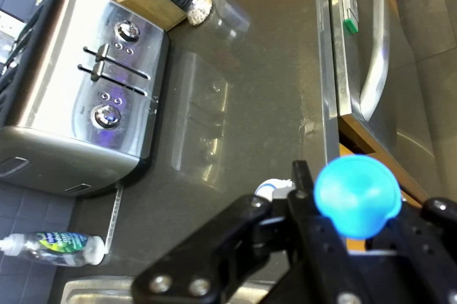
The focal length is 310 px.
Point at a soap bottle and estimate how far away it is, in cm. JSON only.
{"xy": [56, 249], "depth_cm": 47.9}
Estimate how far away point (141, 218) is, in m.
0.503
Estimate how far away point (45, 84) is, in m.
0.433
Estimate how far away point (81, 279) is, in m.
0.558
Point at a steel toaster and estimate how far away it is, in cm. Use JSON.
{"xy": [96, 94], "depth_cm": 47.0}
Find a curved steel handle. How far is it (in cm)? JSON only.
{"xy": [376, 66], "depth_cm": 42.7}
